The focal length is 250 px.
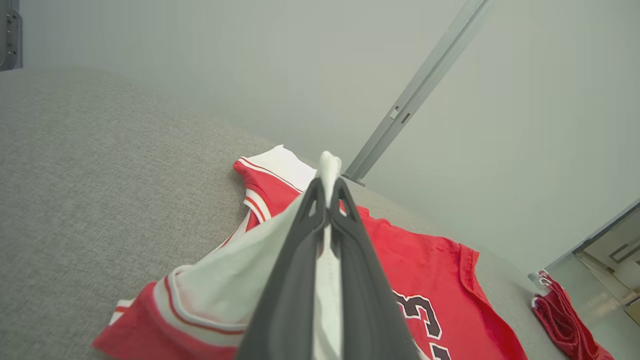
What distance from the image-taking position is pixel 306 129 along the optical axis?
0.691 m

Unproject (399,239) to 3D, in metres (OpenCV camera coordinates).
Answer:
(0.110, 0.090, 0.337)

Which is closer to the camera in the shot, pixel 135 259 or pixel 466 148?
pixel 135 259

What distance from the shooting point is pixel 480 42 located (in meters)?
0.545

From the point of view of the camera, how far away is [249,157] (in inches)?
12.95

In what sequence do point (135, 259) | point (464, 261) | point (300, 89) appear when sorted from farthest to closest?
point (300, 89) → point (464, 261) → point (135, 259)

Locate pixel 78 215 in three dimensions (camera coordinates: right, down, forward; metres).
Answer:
(-0.172, 0.030, 0.168)

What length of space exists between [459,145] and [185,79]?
0.759 metres

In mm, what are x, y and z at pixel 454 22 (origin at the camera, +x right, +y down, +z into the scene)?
(294, -328, 520)

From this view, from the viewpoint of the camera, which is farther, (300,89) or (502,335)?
(300,89)

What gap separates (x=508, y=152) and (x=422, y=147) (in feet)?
0.850

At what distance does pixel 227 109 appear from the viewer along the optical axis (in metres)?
0.649

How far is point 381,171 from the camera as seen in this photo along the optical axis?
2.484ft

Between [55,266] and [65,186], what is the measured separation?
6.8cm

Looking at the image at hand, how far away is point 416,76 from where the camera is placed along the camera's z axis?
1.944 ft

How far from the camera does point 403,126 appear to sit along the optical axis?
26.33 inches

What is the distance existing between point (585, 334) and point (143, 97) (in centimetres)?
74.1

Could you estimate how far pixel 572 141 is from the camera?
67.7 centimetres

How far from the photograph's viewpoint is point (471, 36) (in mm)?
539

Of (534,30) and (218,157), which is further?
(534,30)

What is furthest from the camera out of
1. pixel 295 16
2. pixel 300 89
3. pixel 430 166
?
pixel 430 166

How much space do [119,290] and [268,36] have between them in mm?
550
